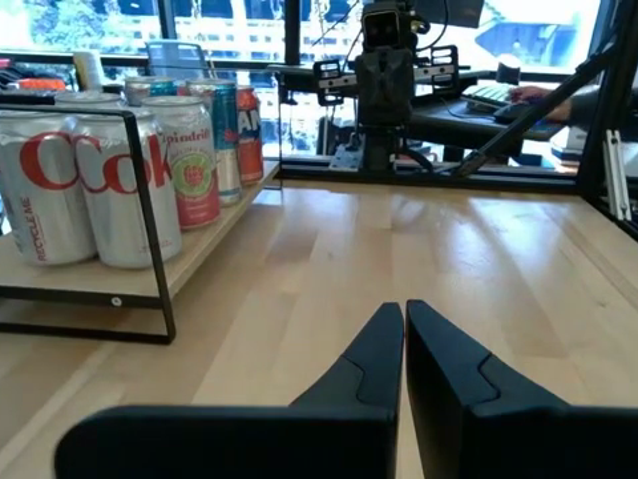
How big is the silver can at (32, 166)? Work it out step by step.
Real span ≈ 11.7 cm
Opposite edges: (20, 111), (54, 263)
Apparent span = √((54 - 20)² + (263 - 111)²) = 156 px
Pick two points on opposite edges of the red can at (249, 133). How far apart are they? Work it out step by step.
Real span ≈ 11.6 cm
Opposite edges: (248, 86), (251, 182)
Apparent span = √((251 - 248)² + (182 - 86)²) = 96 px
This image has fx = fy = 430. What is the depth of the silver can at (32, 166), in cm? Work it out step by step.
Distance = focal length × real span / apparent span = 430 × 11.7 / 156 = 32.2 cm
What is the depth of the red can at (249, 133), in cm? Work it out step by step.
Distance = focal length × real span / apparent span = 430 × 11.6 / 96 = 52.0 cm
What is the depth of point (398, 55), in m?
0.51
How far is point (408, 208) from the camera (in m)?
0.64
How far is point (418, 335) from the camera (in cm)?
8.4
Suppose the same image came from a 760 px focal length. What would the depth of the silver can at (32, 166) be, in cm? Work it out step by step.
Distance = focal length × real span / apparent span = 760 × 11.7 / 156 = 57.0 cm
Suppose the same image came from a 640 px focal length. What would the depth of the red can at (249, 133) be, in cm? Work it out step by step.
Distance = focal length × real span / apparent span = 640 × 11.6 / 96 = 77.3 cm
